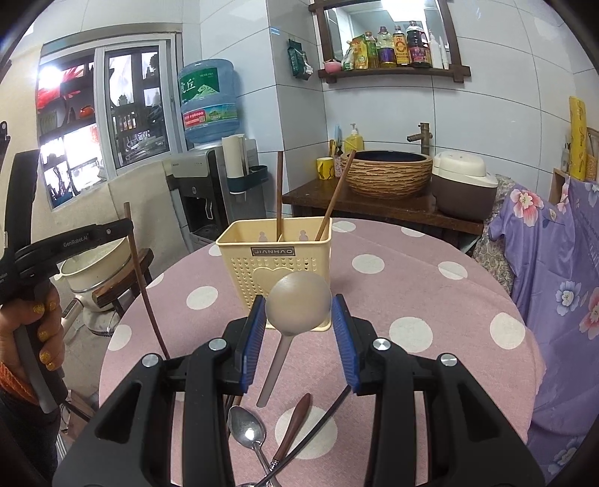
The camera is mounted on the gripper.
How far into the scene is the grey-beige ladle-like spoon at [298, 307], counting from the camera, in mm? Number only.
125
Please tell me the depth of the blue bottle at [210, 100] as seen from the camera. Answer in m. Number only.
0.768
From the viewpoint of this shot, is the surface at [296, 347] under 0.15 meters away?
no
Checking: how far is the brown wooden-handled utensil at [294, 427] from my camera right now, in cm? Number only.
19.2
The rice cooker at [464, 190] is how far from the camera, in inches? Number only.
20.8
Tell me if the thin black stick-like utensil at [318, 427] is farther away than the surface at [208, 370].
yes
